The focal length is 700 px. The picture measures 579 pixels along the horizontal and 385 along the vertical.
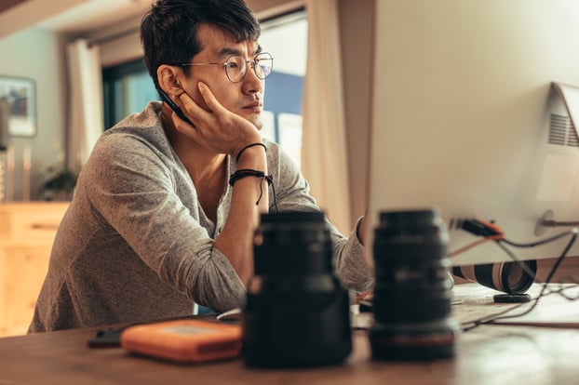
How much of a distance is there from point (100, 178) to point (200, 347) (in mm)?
739

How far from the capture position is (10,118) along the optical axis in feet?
17.7

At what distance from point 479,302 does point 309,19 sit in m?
3.14

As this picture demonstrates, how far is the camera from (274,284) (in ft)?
1.94

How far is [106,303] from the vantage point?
4.65 ft

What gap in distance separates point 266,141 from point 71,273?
573mm

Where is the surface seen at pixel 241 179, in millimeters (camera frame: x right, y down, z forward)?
(-91, -26, 1330)

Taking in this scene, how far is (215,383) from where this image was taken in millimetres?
569

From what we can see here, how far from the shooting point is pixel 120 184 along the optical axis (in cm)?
127

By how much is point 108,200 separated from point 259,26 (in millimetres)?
590

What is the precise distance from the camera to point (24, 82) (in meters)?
5.50

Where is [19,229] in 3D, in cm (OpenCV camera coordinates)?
(-174, 24, 448)

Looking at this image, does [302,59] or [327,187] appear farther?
[302,59]

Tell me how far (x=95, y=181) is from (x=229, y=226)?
30 cm

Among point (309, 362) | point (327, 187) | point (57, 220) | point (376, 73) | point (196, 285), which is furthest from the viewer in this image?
point (57, 220)

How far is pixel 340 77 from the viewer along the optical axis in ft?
13.3

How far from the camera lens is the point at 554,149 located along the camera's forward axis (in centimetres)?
92

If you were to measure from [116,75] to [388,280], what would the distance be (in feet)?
18.2

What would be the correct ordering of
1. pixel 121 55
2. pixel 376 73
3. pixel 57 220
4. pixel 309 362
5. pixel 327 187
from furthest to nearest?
1. pixel 121 55
2. pixel 57 220
3. pixel 327 187
4. pixel 376 73
5. pixel 309 362

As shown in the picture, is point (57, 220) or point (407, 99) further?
point (57, 220)

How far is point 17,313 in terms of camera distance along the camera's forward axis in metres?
4.37

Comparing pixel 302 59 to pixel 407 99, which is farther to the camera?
pixel 302 59

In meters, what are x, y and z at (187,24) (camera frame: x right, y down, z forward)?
(-0.23, -0.38, 1.59)
